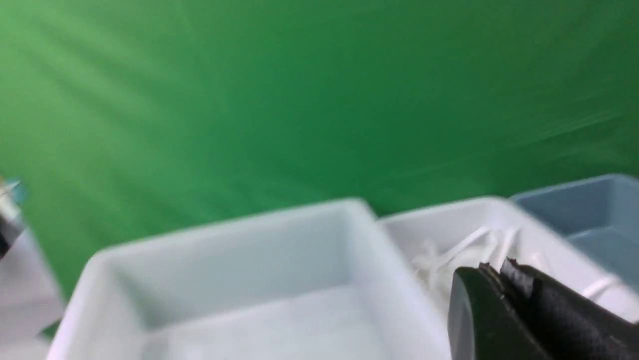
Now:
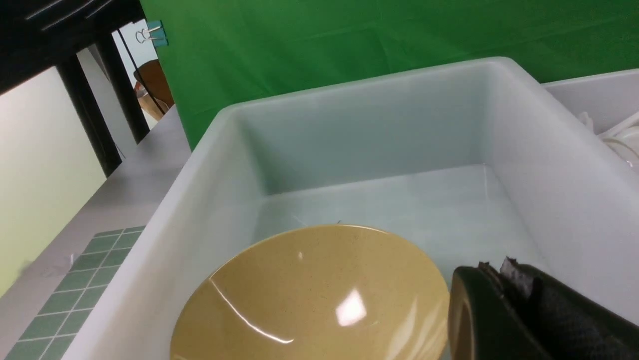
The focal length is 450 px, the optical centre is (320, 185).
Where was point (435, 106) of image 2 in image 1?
[302, 241]
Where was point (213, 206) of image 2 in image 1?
out of view
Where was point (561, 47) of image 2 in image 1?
[403, 187]
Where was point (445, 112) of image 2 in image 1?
[311, 245]
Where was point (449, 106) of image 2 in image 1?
[315, 240]
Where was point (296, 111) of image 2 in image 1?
[171, 254]
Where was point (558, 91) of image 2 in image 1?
[403, 223]
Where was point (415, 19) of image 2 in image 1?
[280, 170]
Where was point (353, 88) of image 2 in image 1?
[226, 230]
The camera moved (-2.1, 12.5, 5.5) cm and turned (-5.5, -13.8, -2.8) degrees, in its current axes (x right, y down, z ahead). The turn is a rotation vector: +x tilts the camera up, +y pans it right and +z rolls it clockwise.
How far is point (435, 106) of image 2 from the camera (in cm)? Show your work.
Match in image 1: (302, 241)
Lens distortion: small
Corrected for the turn = (302, 241) rotated by (5.5, 13.8, 2.8) degrees = (410, 200)
Shift in y = 200 - 106 = 94 px
Pixels from centre = 200 - 185 = 15 px
Depth = (focal length · move down - pixels from centre · move ahead) / shift = (450 · 12.5 - 15 · 5.5) / 94 = (5625 - 82.5) / 94 = 5542.5 / 94 = 59.0 cm
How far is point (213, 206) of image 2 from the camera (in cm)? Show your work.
Match in image 1: out of view, so can't triangulate
Depth ≈ 47.7 cm
